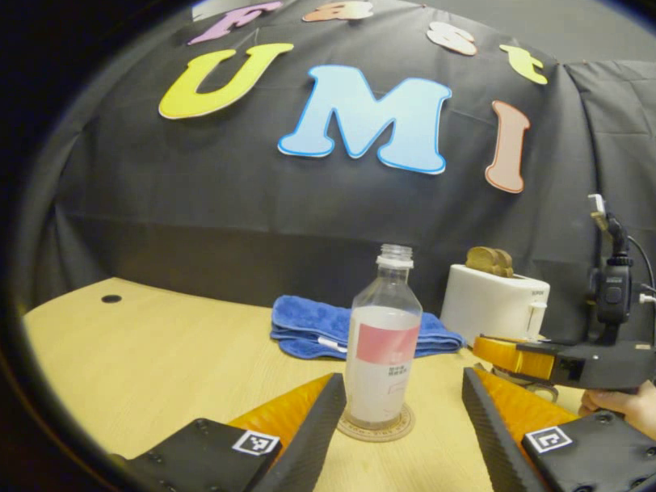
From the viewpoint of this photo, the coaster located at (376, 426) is twenty centimetres away.
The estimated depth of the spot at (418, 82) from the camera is fifty-three centimetres.
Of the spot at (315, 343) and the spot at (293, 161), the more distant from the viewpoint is the spot at (293, 161).
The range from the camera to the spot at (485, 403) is eight centimetres.
